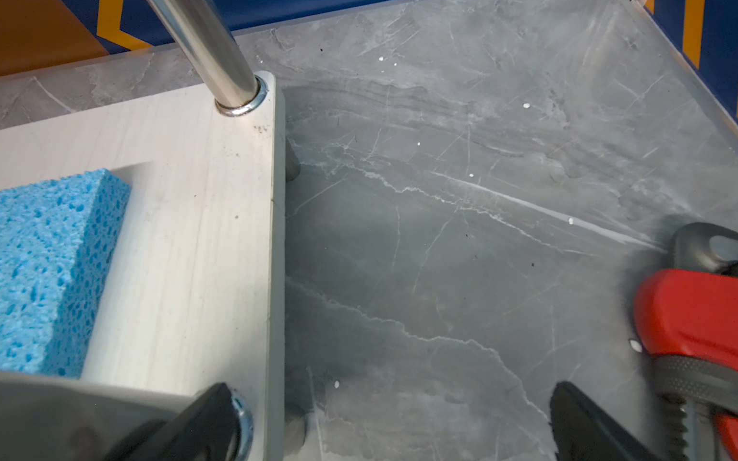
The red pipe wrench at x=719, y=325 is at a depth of 0.13 meters.
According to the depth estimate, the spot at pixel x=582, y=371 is 0.16 meters from the camera.
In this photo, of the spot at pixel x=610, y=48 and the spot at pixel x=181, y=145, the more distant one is the spot at pixel x=610, y=48.
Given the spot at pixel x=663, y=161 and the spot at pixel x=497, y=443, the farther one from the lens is the spot at pixel x=663, y=161.
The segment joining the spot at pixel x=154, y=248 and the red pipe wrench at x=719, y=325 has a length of 0.26 meters.
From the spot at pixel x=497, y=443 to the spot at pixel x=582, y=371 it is 0.05 meters.
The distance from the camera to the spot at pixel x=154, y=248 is 0.16 meters.
